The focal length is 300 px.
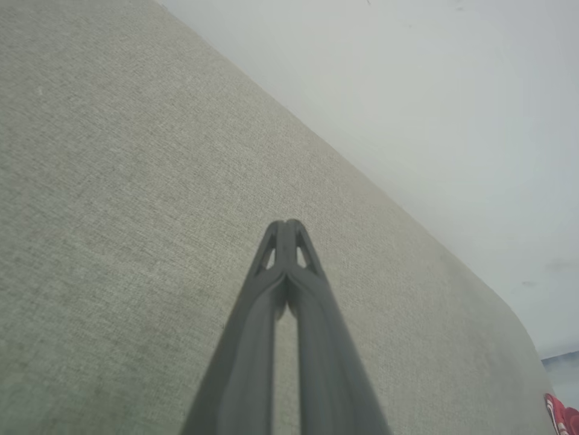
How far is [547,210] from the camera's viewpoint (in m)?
0.65

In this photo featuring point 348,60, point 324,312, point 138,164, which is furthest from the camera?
point 348,60

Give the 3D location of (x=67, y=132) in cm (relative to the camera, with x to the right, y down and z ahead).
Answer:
(-13.8, -5.3, 18.4)

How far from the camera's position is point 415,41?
19.22 inches

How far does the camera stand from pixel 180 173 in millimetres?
221

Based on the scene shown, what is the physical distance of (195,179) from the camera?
22.7 centimetres

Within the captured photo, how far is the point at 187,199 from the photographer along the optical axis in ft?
0.70

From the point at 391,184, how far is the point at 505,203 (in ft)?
0.87

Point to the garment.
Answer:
(569, 420)

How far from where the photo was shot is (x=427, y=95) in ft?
1.77

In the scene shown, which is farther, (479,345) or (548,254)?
(548,254)

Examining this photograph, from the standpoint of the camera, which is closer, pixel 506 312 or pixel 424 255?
pixel 424 255

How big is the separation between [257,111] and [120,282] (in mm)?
260

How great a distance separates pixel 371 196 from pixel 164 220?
314 millimetres

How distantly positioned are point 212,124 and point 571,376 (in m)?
1.45

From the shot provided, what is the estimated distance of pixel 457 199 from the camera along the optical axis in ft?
2.21

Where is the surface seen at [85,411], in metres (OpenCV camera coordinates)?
(-0.089, 0.085, 0.130)

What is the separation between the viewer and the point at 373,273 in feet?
1.02
